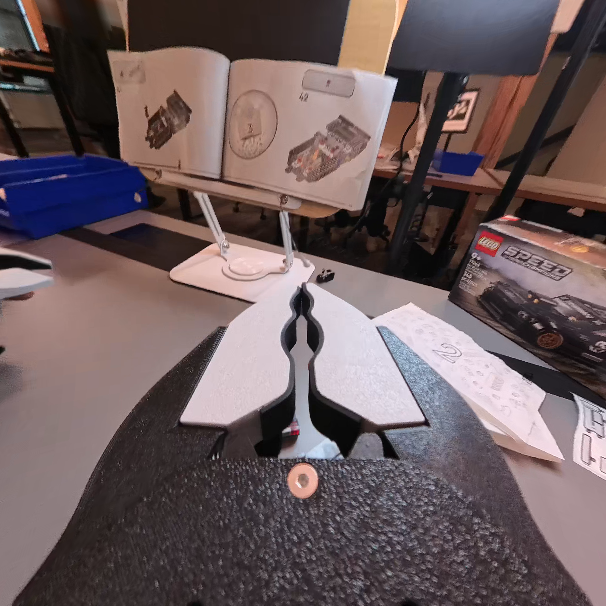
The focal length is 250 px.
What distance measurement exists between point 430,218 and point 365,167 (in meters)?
3.433

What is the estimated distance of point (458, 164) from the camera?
139.3cm

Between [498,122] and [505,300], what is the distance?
7.048 feet

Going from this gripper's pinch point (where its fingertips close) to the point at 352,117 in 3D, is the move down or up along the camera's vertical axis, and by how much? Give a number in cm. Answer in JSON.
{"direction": "up", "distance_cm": 18.1}

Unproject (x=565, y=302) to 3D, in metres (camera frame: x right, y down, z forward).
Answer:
(0.315, -0.001, 0.304)

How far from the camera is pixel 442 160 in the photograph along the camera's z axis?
4.562ft

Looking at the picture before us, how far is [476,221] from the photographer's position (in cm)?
316.6

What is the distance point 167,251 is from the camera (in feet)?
1.650

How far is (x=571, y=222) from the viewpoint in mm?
1267

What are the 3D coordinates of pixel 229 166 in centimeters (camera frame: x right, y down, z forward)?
(-9.0, -16.8, 31.2)

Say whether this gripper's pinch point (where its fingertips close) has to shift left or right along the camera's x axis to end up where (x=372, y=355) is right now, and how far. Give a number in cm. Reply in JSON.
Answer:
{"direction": "right", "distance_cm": 2.3}

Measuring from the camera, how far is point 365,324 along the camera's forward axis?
0.319ft

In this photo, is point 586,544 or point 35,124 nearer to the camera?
point 586,544

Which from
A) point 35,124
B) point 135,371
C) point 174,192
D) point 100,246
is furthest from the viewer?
point 35,124

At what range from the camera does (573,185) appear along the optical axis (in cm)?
145.6

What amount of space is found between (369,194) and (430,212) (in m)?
2.242

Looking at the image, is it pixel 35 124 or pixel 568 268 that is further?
pixel 35 124

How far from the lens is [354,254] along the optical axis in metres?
2.164

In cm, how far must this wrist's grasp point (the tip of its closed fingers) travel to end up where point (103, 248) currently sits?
52.7

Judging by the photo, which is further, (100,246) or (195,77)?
(100,246)

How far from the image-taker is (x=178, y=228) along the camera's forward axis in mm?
596

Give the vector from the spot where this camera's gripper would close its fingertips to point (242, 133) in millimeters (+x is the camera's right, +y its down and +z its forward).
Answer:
(-70, -189, 152)

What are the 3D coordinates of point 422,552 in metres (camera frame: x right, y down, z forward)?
(0.019, 0.040, 0.041)

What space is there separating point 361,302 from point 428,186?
1280 millimetres

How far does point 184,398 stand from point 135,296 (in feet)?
1.264

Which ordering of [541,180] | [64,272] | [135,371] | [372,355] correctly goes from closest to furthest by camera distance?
[372,355]
[135,371]
[64,272]
[541,180]

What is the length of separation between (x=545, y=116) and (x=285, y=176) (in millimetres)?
1243
